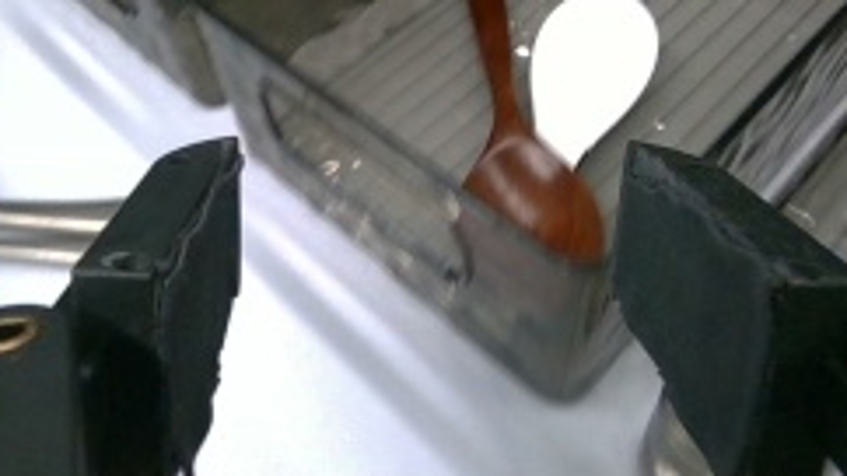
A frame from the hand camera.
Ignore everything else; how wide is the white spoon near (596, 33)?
Approx. 5.7cm.
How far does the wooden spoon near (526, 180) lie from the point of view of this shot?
Approx. 22.9cm.
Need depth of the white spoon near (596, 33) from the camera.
Approx. 27.6cm.
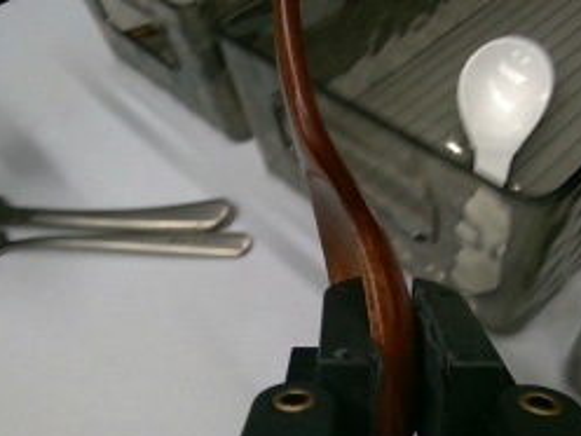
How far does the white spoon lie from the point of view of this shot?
Approx. 24.1cm.
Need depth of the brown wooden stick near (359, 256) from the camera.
Approx. 9.2cm.
